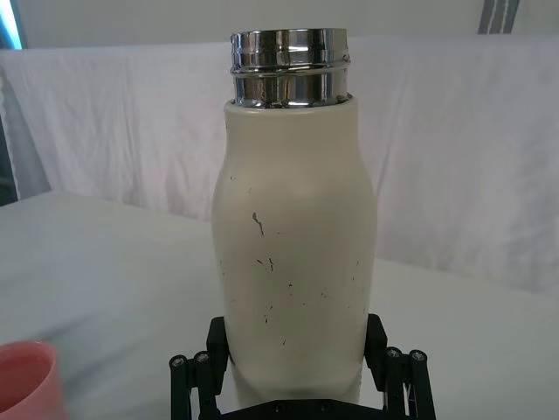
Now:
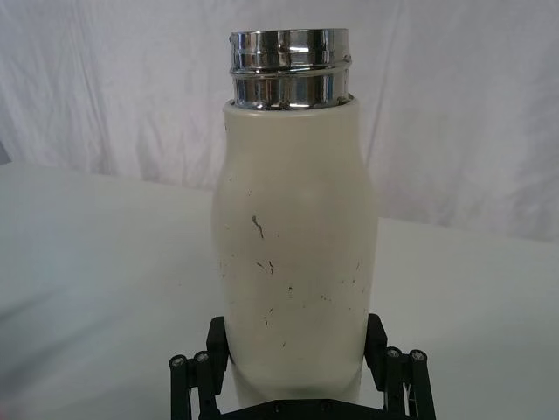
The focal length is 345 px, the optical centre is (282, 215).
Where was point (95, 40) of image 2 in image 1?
[137, 90]
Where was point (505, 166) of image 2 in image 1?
[499, 220]
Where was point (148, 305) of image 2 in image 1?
[172, 332]
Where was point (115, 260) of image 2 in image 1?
[144, 288]
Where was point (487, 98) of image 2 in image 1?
[482, 159]
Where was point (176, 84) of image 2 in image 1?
[205, 130]
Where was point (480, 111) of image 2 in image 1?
[476, 170]
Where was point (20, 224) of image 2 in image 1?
[62, 250]
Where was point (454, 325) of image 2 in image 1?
[441, 366]
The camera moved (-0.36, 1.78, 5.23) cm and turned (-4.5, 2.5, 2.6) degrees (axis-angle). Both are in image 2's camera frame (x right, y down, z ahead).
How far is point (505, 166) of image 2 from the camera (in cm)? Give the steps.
Match in image 1: (499, 220)
Lens distortion: small
With the camera's turn undone = (499, 220) rotated by (4.5, -2.5, -2.6) degrees = (479, 184)
Disparity in x = 479 - 505 = -26 px
Pixels from centre = 479 - 282 = 197 px
Depth = (focal length * move right - pixels from centre * move ahead) / disparity = (345 * (-0.36) - 197 * 5.23) / (-26) = (-124.2 - 1030.31) / (-26) = -1154.51 / (-26) = 44.4 cm
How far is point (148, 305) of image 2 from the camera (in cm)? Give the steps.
Match in image 1: (172, 332)
Lens distortion: small
With the camera's turn undone = (172, 332) rotated by (4.5, -2.5, -2.6) degrees = (163, 309)
Disparity in x = 163 - 148 = 15 px
Pixels from centre = 163 - 282 = -119 px
Depth = (focal length * move right - pixels from centre * move ahead) / disparity = (345 * (-0.36) - (-119) * 5.23) / 15 = (-124.2 - (-622.37)) / 15 = 498.17 / 15 = 33.2 cm
